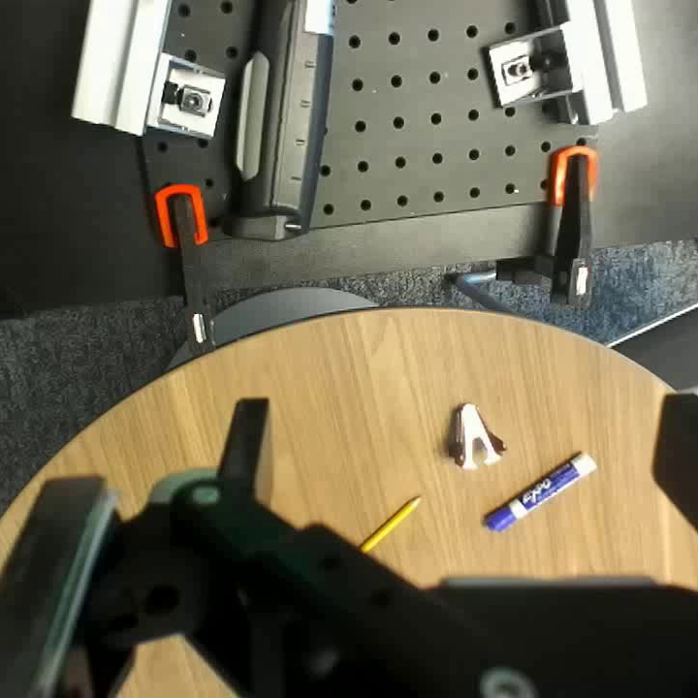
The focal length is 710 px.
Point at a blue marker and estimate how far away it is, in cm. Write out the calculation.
Position in the image: (557, 481)
Edge pixels: (487, 527), (591, 458)
Size in the image = √((591 - 487)² + (527 - 458)²) = 125 px
Physical size ≈ 12.8 cm
Depth = focal length × physical size / size in the image = 710 × 12.8 / 125 = 72.7 cm
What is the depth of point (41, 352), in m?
1.332
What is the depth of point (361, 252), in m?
0.501
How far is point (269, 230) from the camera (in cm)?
44.0
